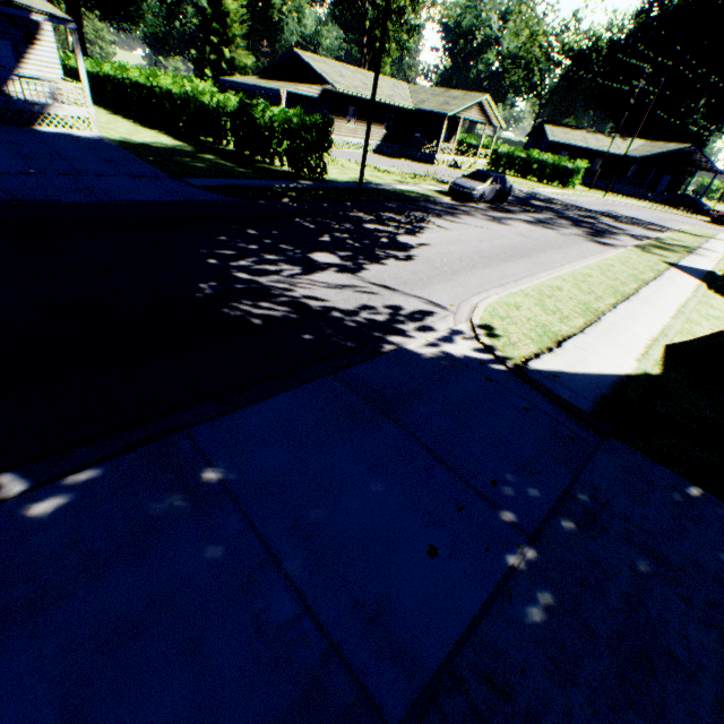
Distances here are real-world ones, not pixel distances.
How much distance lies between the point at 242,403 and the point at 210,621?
237 cm

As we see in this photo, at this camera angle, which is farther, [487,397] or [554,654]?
[487,397]

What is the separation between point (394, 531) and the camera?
346cm

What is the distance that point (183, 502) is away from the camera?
330 centimetres

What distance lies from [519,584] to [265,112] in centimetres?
2164

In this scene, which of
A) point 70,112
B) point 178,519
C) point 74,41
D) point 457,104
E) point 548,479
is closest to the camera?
point 178,519

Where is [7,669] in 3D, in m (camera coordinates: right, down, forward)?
(-2.19, 1.90, 2.24)

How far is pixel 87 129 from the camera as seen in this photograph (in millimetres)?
19734

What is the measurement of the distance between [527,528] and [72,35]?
26174mm

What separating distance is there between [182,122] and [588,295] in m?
27.1

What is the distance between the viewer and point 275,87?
2883cm

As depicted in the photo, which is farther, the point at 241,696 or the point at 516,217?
the point at 516,217

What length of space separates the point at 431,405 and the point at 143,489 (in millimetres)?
3503

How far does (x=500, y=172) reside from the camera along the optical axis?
44.9 metres

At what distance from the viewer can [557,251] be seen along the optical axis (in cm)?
1459

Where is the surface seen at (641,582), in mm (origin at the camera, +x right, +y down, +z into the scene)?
(2710, 2130, 3504)

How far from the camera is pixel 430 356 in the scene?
620cm

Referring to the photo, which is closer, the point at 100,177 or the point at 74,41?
the point at 100,177

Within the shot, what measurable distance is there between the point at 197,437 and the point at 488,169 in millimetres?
52920

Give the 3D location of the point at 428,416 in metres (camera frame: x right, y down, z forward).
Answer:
(0.89, 0.74, 4.86)

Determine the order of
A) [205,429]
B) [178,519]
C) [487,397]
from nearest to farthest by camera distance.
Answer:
[178,519] < [205,429] < [487,397]

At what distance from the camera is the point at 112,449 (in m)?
3.68

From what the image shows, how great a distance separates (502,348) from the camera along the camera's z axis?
6.73m
